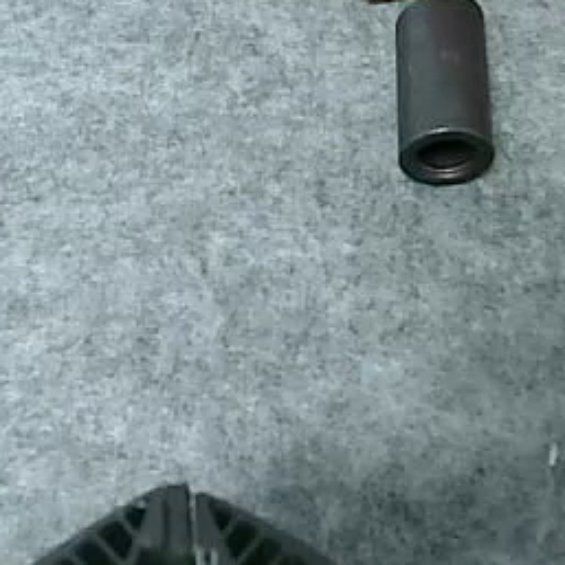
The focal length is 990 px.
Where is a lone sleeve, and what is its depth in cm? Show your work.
Location: (447, 86)
Endpoints: (397, 90), (489, 86)
Size in the image = √((489 - 397)² + (90 - 86)²) = 92 px
Physical size ≈ 1.8 cm
Depth = focal length · physical size / size in the image = 990 · 1.8 / 92 = 19.4 cm
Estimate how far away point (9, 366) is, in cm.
18.8
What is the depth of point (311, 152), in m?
0.204
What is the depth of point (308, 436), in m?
0.178
